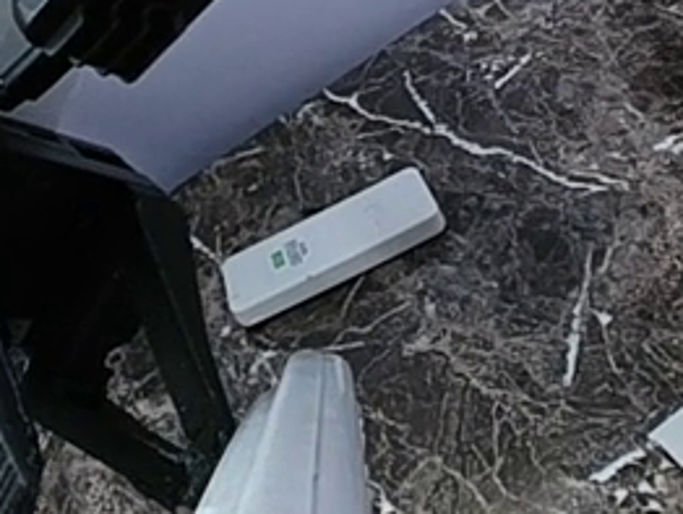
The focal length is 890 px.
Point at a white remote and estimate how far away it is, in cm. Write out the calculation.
Location: (374, 225)
Edges: (227, 299), (432, 197)
Size in the image = √((432 - 227)² + (299 - 197)²) = 229 px
Real size ≈ 13.7 cm
Depth = focal length · real size / size in the image = 890 · 13.7 / 229 = 53.2 cm
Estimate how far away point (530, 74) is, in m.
0.587
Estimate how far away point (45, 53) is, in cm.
18.1
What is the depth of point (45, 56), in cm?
19.1
